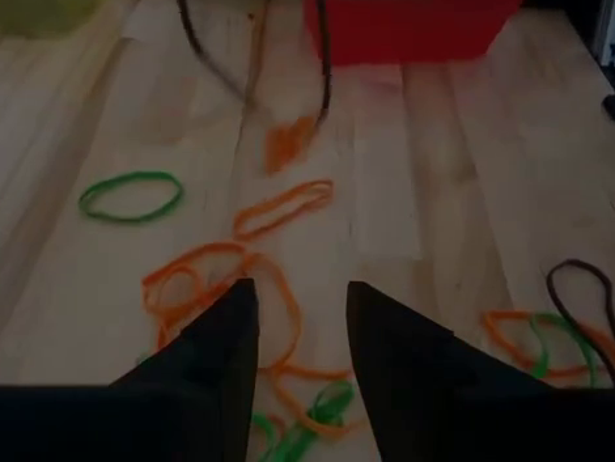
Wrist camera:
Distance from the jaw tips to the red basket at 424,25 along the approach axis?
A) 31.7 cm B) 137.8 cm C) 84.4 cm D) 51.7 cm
A
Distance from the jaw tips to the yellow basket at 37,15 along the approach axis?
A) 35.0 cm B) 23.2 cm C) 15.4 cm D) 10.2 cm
A
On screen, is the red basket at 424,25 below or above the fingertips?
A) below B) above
B
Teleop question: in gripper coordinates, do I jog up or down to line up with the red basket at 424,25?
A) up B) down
A
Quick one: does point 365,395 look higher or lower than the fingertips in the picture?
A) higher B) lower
B
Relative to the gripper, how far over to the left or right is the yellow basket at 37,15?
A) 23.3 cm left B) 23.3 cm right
A
